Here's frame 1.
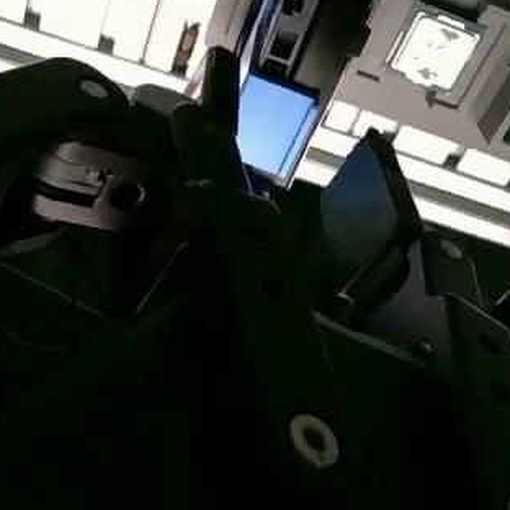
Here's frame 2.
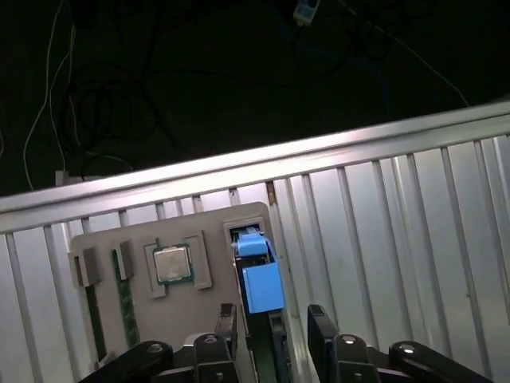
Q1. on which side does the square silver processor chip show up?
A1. left

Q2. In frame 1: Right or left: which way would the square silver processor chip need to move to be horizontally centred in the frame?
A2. left

